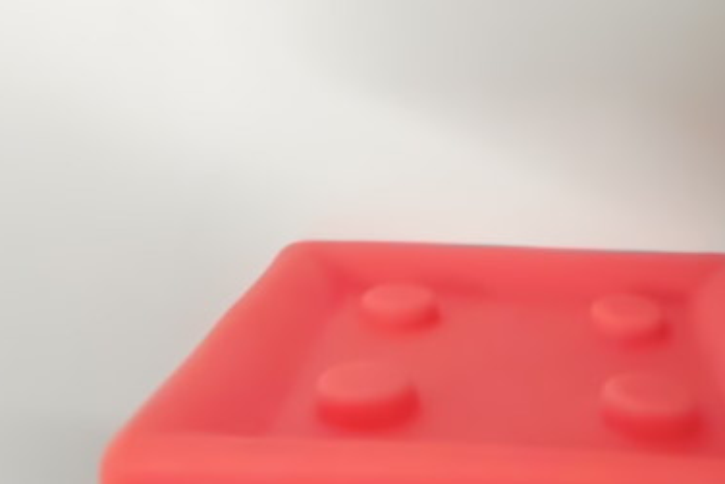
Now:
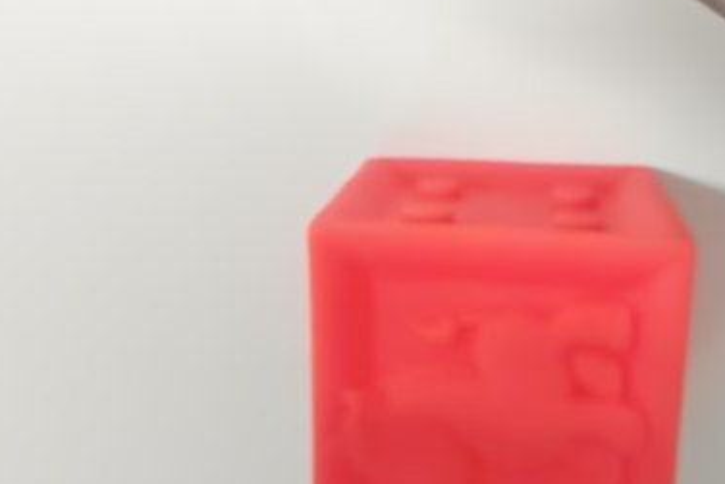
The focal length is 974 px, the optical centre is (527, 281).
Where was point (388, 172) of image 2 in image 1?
[317, 272]
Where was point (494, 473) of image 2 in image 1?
out of view
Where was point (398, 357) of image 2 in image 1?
out of view
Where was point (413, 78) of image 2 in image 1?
[359, 113]
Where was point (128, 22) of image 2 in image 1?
out of view
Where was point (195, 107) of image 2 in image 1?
[4, 161]
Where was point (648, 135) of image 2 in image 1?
out of view
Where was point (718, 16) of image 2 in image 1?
out of view
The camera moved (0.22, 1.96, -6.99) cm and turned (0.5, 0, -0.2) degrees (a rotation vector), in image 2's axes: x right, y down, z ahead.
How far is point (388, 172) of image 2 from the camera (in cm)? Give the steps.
Match in image 1: (317, 272)
Lens distortion: small
Without the rotation = (317, 272) rotated by (-0.5, 0, 0.2) degrees = (317, 280)
Shift in y = 280 − 172 = 108 px
Pixels from centre = 280 − 281 = -1 px
Depth = (focal length × move down − pixels from centre × move ahead) ÷ shift = (974 × 1.96 − (-1) × (-6.99)) ÷ 108 = (1909.04 − 6.99) ÷ 108 = 1902.05 ÷ 108 = 17.6 cm
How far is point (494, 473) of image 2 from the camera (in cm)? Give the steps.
Match in image 1: out of view, so can't triangulate
Estimated depth ≈ 14.6 cm
